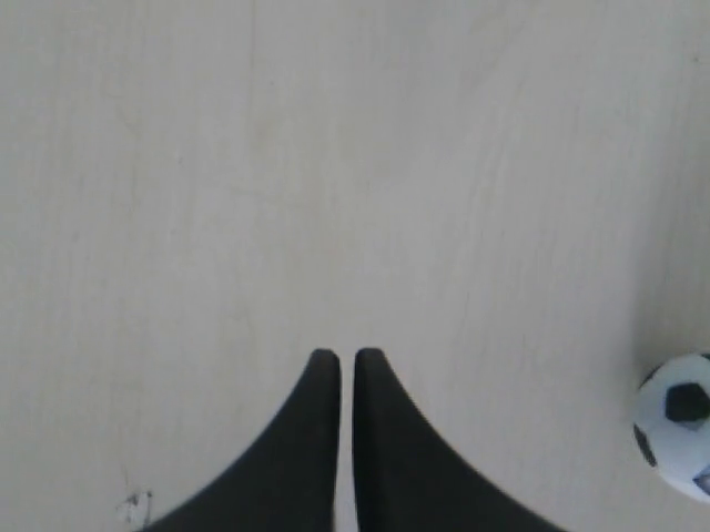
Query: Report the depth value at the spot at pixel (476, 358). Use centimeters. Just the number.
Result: 15.5
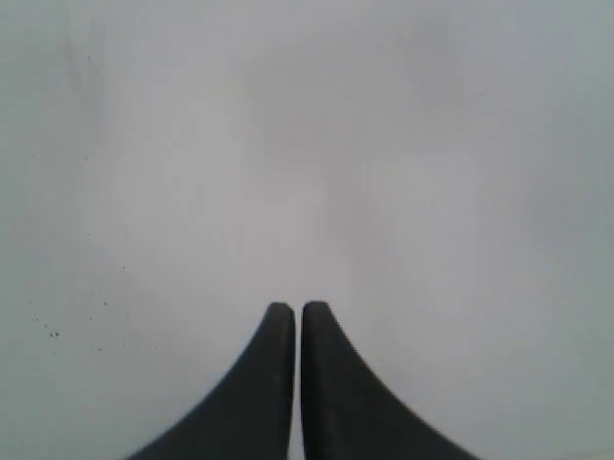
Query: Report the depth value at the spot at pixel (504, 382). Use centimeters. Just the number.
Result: 74.1
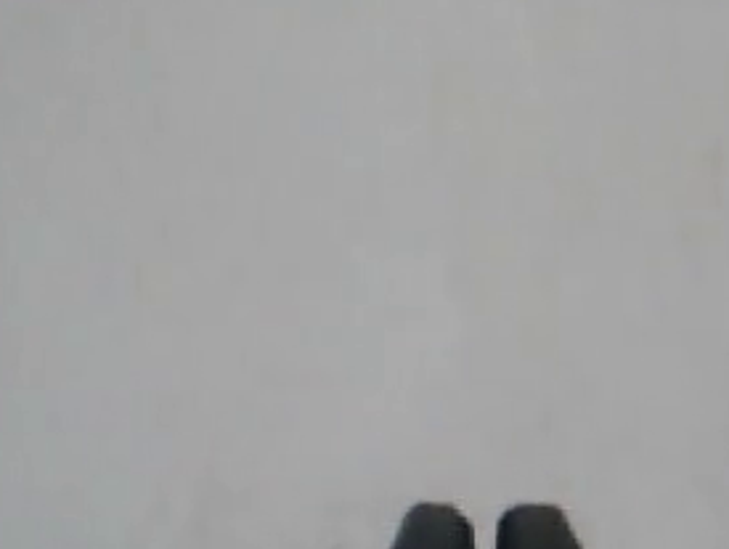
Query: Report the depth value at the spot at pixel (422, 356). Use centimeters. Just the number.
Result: 18.6
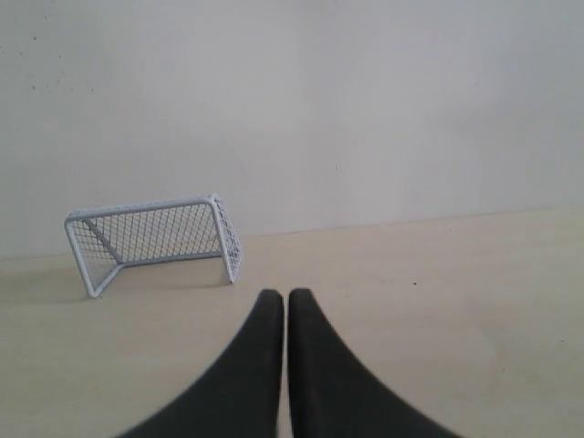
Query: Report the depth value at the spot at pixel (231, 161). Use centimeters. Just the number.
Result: 71.1
